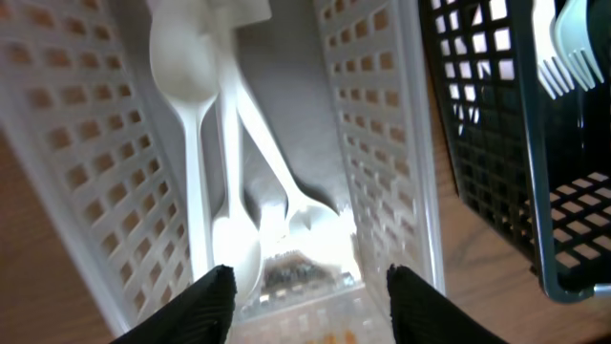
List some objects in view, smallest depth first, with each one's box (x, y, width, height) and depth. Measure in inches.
1. white plastic basket: [0, 0, 445, 343]; 4.5 in
2. black plastic basket: [419, 0, 192, 302]; 4.9 in
3. white plastic spoon: [150, 0, 69, 281]; 6.6 in
4. white plastic fork: [554, 0, 50, 91]; 7.5 in
5. white plastic fork: [532, 0, 43, 99]; 7.7 in
6. white plastic spoon: [212, 7, 51, 299]; 7.8 in
7. white plastic spoon: [228, 58, 111, 176]; 8.0 in

